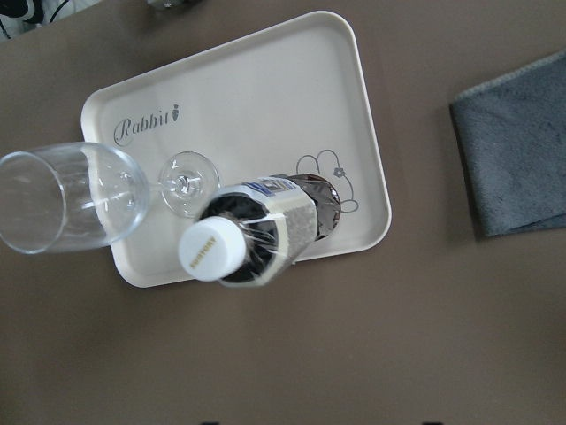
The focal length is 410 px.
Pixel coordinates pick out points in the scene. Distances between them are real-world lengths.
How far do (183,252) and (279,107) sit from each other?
0.726ft

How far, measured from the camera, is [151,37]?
0.426m

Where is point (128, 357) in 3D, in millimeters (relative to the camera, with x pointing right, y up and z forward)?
(-184, -173, 484)

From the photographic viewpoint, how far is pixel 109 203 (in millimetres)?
260

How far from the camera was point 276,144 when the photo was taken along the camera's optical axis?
39.9 centimetres

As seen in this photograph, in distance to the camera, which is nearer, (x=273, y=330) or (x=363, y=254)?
(x=363, y=254)

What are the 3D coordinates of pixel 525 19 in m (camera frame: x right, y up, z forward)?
(0.195, 0.154, 0.328)

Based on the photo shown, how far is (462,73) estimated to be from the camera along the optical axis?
346mm

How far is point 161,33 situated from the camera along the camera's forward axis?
1.384 ft

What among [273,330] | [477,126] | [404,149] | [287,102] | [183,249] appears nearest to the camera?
[183,249]

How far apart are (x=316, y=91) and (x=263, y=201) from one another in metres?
0.187

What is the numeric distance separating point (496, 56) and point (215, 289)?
0.344 m

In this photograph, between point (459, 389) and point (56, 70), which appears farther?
point (56, 70)

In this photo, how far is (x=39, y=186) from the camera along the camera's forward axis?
246mm

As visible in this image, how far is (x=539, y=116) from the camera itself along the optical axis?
32.4 cm

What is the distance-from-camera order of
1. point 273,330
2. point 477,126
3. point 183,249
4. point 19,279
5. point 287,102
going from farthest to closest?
point 19,279 > point 273,330 > point 287,102 > point 477,126 > point 183,249

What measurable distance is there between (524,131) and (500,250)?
101mm

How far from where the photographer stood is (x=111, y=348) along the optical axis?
0.490 meters

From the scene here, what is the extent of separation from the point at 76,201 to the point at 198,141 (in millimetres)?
198

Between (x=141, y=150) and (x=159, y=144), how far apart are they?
0.075 feet

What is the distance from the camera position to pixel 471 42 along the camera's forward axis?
0.341 meters

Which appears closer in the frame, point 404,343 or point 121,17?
point 404,343

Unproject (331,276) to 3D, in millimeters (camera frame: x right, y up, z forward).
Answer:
(46, -64, 401)
